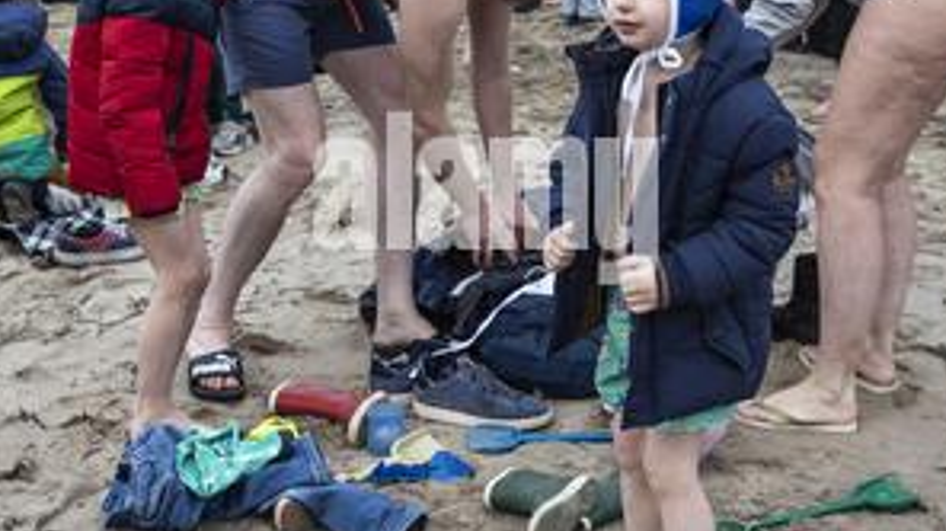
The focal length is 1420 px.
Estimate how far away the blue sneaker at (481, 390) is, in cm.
374.7
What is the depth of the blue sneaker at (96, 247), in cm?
515.2
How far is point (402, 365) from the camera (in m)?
3.938
